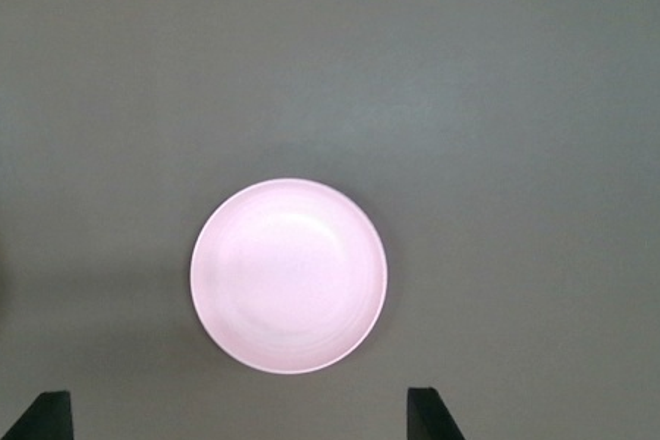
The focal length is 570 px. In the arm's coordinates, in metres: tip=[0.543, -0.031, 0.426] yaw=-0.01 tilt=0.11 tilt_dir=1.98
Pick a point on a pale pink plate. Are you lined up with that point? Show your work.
Pale pink plate: at (289, 272)
Going straight down, the gripper lands at: (282, 243)
Error right in the picture ≈ 0.007 m
Error up in the picture ≈ -0.029 m
Picture right, in the arm's axes = (cos(yaw), sin(yaw)) = (cos(-0.01), sin(-0.01)) = (1.000, -0.010)
Picture up, in the arm's axes = (-sin(yaw), cos(yaw)) = (0.010, 1.000)
Move = error right * picture right + error up * picture up = 0.007 * (1.000, -0.010) + (-0.029) * (0.010, 1.000) = (0.007, -0.029) m
New position = tip + move = (0.543, -0.031) + (0.007, -0.029) = (0.550, -0.060) m
Distance to move = sqrt(0.007^2 + (-0.029)^2) = 0.030 m
Lined up (within 0.02 m)? 0.030 >= 0.02, so no
